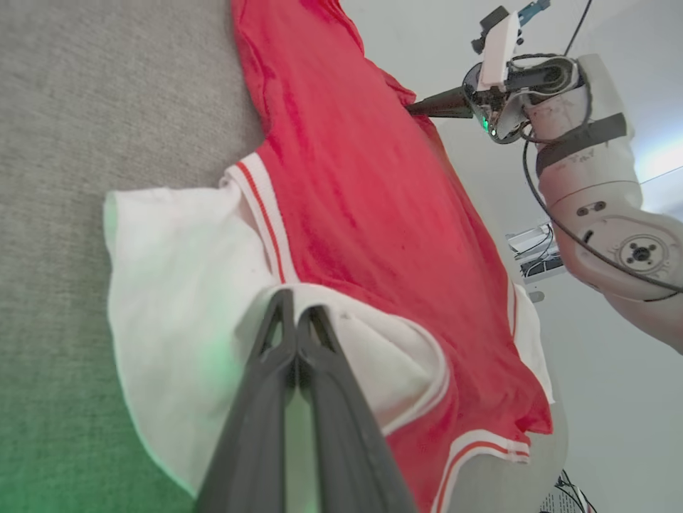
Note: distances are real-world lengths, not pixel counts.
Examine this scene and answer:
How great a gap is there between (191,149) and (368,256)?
102 millimetres

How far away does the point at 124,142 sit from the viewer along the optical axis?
0.108 meters

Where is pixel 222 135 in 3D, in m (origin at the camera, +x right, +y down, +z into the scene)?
(-0.050, -0.051, 0.141)

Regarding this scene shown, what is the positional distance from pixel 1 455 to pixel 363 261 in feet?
0.489

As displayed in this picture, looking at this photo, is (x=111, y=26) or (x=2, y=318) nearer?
(x=2, y=318)

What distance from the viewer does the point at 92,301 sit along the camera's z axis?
0.090 m

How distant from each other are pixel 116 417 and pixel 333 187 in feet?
0.440

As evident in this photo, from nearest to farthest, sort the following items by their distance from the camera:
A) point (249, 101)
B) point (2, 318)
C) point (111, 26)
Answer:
point (2, 318), point (111, 26), point (249, 101)

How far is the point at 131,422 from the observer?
0.300 ft

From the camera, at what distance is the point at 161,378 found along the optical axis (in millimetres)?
88

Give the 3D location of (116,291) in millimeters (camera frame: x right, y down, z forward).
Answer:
(-63, 10, 91)

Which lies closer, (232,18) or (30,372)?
(30,372)

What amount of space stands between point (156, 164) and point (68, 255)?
1.68 inches

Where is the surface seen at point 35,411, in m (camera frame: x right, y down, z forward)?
(-0.074, 0.038, 0.076)

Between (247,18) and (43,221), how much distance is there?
0.154 meters

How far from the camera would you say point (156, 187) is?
0.112 m

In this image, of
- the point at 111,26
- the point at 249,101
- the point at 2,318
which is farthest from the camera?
the point at 249,101

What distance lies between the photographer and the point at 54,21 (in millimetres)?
101

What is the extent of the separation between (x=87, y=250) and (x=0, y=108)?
4.6 centimetres

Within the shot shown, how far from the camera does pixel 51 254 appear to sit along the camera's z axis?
0.085 meters

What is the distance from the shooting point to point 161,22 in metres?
0.136

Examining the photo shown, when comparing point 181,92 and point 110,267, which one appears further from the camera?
point 181,92

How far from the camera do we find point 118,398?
9.0cm
